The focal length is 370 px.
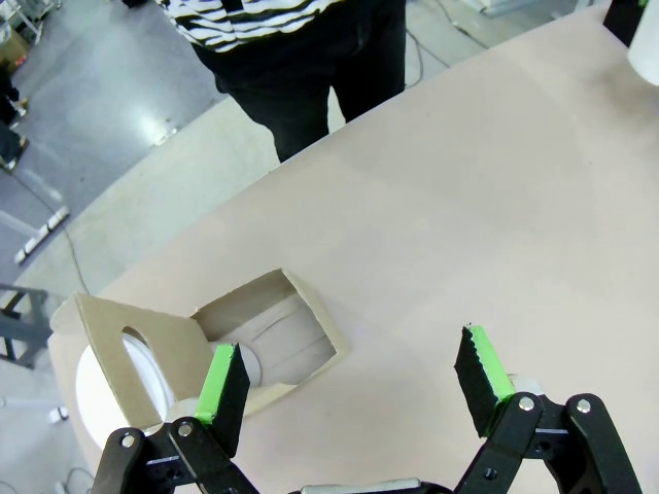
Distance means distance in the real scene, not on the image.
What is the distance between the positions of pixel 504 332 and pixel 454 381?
68 millimetres

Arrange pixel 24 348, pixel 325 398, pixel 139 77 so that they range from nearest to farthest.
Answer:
1. pixel 325 398
2. pixel 24 348
3. pixel 139 77

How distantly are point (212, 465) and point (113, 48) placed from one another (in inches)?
114.90

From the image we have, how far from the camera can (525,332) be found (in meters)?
0.328

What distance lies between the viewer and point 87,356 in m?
0.218

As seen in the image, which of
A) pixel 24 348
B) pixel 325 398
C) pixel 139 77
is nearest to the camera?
pixel 325 398

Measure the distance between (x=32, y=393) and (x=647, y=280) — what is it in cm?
231.5

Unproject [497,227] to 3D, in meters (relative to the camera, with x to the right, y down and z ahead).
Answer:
(0.176, -0.026, 0.364)

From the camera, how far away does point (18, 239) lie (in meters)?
1.718

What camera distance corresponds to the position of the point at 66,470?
4.124ft

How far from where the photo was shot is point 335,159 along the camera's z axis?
1.383ft

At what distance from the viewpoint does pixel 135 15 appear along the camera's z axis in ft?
7.128

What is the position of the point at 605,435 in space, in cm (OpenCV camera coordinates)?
(7.0, 4.6, 6.8)

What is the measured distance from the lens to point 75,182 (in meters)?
1.722

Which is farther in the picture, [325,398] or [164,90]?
[164,90]

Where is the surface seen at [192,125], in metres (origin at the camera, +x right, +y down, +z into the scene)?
(-0.662, -0.615, 1.652)

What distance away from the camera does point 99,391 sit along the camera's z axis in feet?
0.685

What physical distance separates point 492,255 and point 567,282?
0.089m

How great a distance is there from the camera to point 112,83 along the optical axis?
6.311 ft

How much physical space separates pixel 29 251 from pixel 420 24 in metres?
2.411

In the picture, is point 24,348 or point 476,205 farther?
point 24,348

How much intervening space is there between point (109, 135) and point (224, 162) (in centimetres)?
85.0

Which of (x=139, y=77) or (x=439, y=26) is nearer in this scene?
(x=439, y=26)
